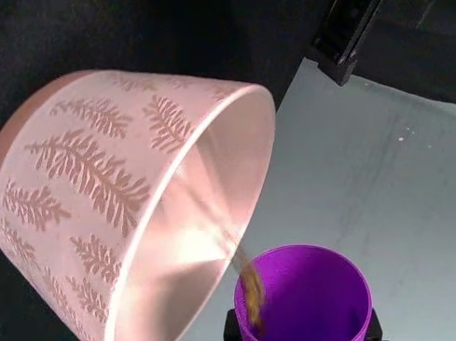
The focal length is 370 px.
Would you mind estimating how wide the leaf-patterned bowl seen at (123,177) is? In mm, please.

136 millimetres.

Looking at this photo, is the cup seen at (324,316) or the leaf-patterned bowl seen at (123,177) farther from where the picture was taken?

The cup.

